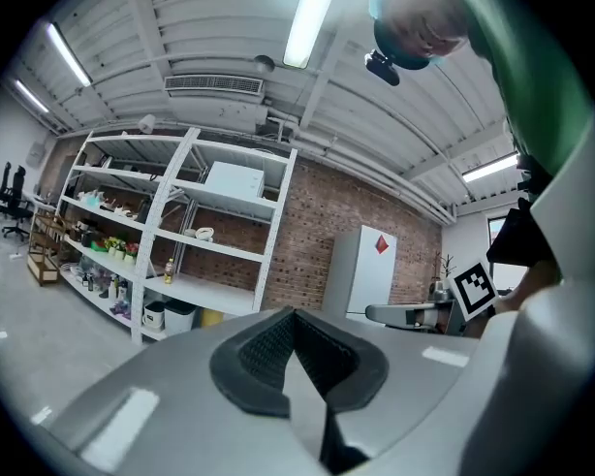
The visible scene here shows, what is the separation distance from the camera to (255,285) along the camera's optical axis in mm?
1601

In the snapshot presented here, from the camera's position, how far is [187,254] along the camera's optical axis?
4.676ft

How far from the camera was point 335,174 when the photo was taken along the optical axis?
2.04m

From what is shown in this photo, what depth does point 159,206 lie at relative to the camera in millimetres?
854

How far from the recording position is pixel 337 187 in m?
2.02

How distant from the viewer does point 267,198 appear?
1716 millimetres

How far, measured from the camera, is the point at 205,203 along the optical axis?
136.3cm

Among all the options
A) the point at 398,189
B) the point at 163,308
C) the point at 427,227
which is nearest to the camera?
the point at 163,308

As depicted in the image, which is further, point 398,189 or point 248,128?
point 398,189

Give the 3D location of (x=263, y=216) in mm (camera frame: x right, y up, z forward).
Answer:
(-369, 230, 1528)

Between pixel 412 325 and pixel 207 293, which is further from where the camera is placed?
pixel 207 293

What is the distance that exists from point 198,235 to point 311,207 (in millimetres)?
1368

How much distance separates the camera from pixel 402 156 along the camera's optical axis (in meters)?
1.82

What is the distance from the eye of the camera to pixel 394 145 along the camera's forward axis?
1.69m

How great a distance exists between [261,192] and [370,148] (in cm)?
181.5

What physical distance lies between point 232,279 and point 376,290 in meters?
1.55

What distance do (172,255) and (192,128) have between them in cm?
137.4

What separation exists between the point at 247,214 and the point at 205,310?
1051 mm

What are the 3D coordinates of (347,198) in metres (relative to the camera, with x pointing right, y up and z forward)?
(0.734, 0.583, 2.047)

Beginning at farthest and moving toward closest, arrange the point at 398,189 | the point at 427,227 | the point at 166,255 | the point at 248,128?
the point at 427,227
the point at 398,189
the point at 248,128
the point at 166,255

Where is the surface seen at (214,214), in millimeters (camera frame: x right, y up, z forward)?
(-962, 272, 1542)

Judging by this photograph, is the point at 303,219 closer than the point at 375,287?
No

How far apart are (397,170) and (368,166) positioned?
2.528 feet
